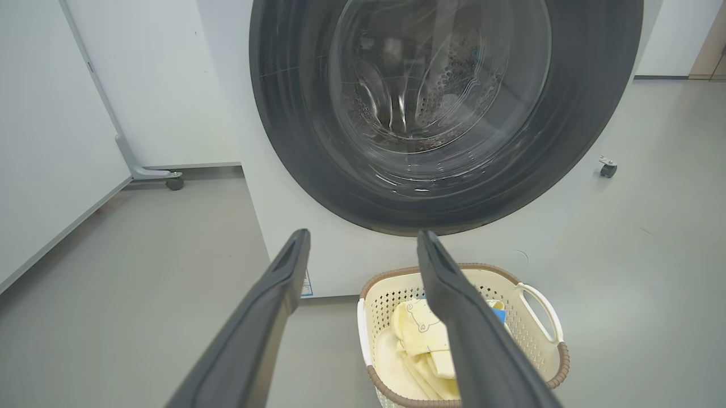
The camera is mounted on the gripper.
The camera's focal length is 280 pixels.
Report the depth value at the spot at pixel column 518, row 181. 424 millimeters
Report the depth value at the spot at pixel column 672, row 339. 520 millimeters
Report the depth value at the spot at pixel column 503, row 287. 503 millimeters
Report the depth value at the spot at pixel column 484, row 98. 438 millimeters
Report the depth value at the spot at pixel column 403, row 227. 461 millimeters
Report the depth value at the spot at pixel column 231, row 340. 64 millimeters
